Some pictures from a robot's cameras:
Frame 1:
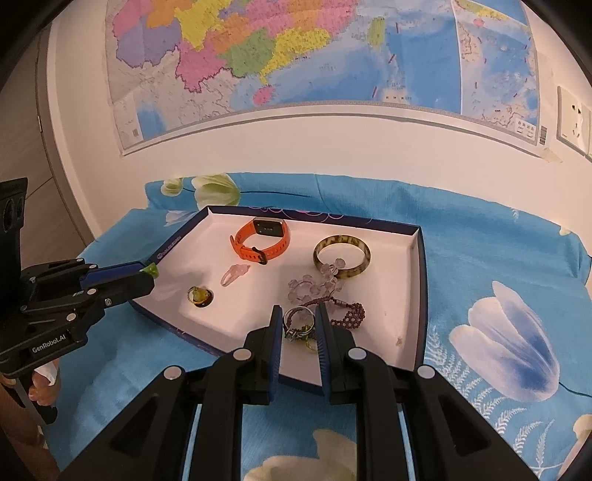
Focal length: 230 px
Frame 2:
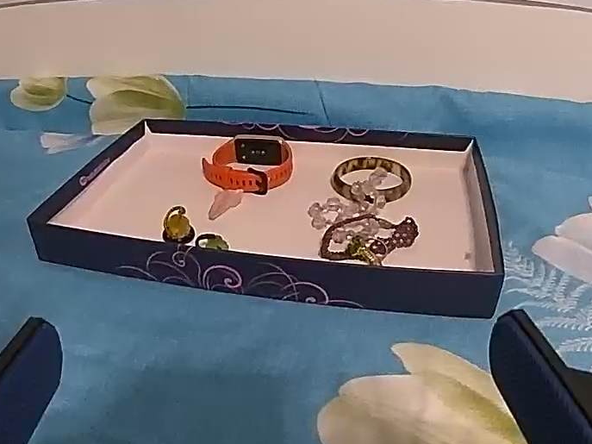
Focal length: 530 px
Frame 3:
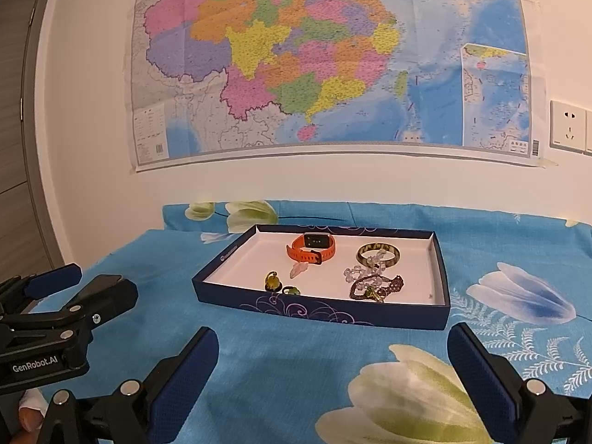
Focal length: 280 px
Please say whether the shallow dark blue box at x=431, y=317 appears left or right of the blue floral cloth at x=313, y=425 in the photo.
right
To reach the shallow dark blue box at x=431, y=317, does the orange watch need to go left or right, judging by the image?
right
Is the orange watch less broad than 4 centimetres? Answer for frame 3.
no
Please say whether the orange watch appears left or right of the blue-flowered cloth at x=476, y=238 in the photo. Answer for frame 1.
left
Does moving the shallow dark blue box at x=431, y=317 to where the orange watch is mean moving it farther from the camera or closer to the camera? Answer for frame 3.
farther
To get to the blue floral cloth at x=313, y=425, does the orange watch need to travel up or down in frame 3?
down
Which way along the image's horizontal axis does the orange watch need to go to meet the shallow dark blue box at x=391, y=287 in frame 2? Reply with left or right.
right
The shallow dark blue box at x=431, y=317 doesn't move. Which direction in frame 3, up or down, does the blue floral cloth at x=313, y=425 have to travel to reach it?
up
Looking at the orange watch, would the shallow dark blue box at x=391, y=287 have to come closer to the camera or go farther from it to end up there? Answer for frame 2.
farther
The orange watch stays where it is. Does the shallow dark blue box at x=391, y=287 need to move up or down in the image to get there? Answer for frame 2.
up
